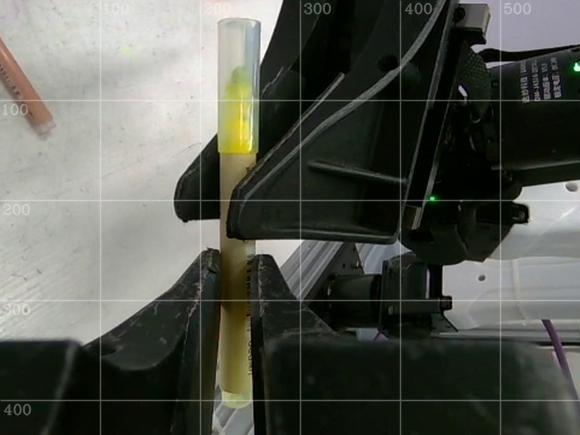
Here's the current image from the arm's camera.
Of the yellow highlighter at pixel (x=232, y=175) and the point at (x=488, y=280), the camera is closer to the yellow highlighter at pixel (x=232, y=175).
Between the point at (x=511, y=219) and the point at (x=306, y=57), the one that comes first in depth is the point at (x=306, y=57).
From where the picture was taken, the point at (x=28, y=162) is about 0.273 metres away.
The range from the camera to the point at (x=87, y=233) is 0.303 metres.
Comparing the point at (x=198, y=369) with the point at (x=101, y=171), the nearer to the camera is the point at (x=198, y=369).
